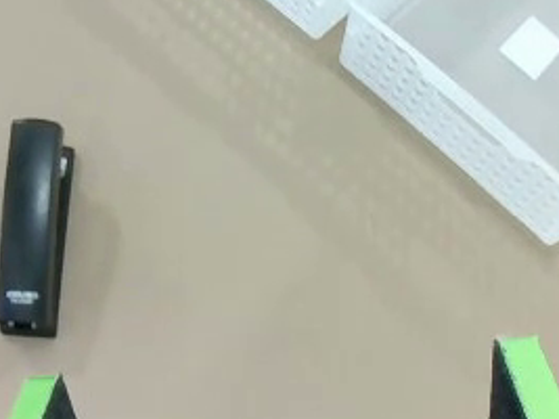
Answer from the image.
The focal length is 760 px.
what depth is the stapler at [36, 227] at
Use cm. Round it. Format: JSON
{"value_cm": 40}
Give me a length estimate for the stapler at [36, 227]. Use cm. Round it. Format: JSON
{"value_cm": 12}
